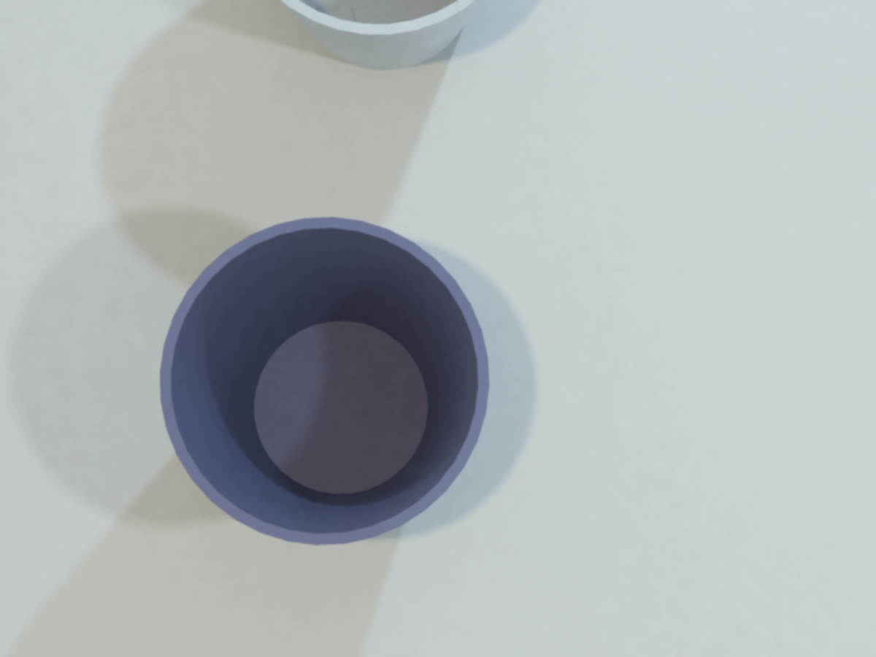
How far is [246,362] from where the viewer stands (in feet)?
1.718

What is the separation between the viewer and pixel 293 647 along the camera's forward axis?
53.7cm

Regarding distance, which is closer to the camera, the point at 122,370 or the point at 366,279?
the point at 366,279

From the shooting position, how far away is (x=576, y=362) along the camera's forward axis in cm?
55.0

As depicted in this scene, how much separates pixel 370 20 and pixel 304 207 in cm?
6.6

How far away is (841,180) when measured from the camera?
55.8 cm

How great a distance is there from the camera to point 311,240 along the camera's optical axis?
0.467 meters

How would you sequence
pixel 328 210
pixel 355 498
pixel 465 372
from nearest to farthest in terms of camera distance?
pixel 465 372
pixel 355 498
pixel 328 210

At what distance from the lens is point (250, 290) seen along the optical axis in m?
0.486

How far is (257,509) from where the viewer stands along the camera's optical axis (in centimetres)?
45.9

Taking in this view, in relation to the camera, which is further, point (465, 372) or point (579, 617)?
point (579, 617)

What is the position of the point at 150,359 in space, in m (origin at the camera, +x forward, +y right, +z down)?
(0.548, -0.093, 0.010)

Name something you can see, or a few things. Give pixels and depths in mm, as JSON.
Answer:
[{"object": "cup", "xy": [324, 380], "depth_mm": 544}]

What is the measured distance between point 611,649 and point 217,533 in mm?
130

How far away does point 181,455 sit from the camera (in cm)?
44.9

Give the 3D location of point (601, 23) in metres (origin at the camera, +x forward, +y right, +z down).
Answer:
(0.564, 0.054, -0.101)

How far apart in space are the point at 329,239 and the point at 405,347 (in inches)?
3.35

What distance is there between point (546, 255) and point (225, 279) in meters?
0.130
